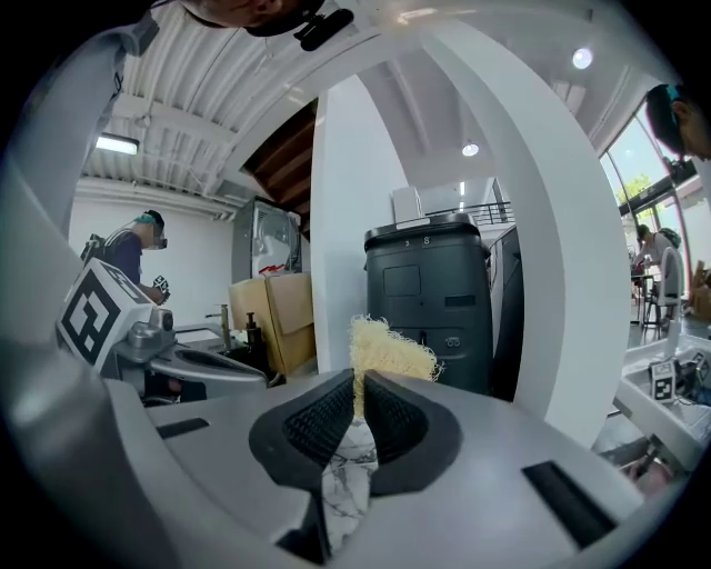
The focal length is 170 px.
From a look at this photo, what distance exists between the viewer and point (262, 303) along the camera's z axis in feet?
2.324

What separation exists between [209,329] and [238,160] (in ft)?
6.744

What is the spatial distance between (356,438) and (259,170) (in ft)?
9.437

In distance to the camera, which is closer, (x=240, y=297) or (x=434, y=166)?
(x=240, y=297)

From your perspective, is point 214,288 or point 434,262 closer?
point 434,262

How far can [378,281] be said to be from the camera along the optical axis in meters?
0.761

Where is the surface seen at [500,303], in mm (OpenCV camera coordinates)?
(872, 100, 857)

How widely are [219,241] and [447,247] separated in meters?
3.732

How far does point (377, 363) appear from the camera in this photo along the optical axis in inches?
4.32

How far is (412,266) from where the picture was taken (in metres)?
0.676

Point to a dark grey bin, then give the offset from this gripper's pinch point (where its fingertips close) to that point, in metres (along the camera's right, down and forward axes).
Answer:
[428, 299], offset (0.281, -0.006, 0.534)

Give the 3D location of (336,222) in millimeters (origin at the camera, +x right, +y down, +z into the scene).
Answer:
(-136, -375, 924)

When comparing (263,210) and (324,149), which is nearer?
(324,149)

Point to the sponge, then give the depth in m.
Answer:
(390,351), 0.113 m

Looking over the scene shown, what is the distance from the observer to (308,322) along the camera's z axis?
0.834m

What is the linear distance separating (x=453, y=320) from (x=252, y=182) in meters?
2.949

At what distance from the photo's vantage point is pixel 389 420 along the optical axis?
7.9 centimetres

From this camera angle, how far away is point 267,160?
171.7 centimetres

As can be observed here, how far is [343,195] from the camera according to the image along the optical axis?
40.01 inches
